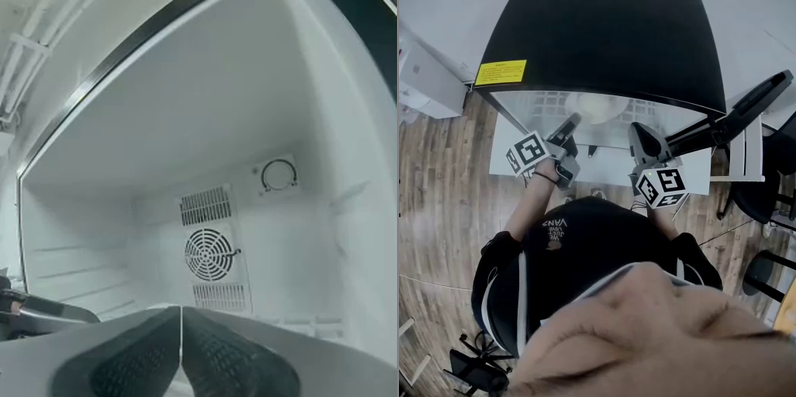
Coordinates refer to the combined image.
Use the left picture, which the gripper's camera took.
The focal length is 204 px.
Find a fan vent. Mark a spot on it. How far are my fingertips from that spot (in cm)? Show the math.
Where the fingertips would meet: pixel (171, 301), depth ≈ 10.7 cm
Fan vent: pixel (213, 251), depth ≈ 29.4 cm
Forward = object depth - fingertip depth = 29.4 - 10.7 = 18.7 cm
Right of the fingertips ≈ 4.9 cm
Down from the fingertips ≈ 1.6 cm
Total distance = sqrt(forward^2 + right^2 + down^2) = sqrt(18.7^2 + 4.9^2 + 1.6^2) = 19.4 cm
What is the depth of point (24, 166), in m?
0.240
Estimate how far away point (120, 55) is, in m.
0.118
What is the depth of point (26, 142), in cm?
234.3
